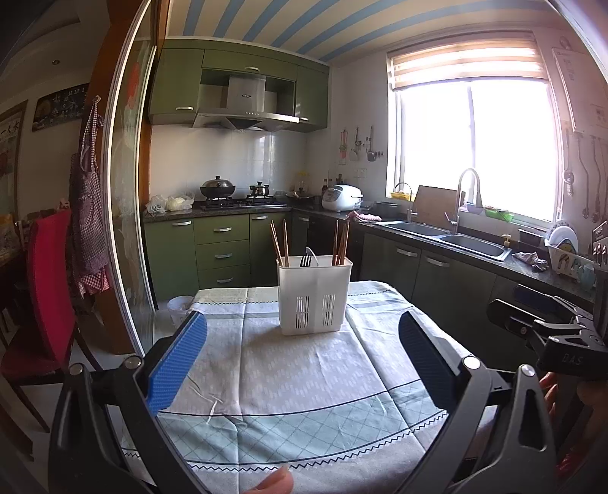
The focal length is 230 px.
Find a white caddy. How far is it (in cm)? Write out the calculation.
Position in the image: (315, 298)
Edge pixels: (279, 296), (347, 294)
Span in the image = sqrt((347 - 279)^2 + (296 - 294)^2) = 68 px
True span ≈ 13.7 cm
Depth = focal length * true span / span in the image = 230 * 13.7 / 68 = 46.3 cm
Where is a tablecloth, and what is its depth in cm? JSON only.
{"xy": [288, 380], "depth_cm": 35.0}
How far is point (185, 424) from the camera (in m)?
0.230
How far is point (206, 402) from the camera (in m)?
0.281
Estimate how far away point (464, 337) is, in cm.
83.1
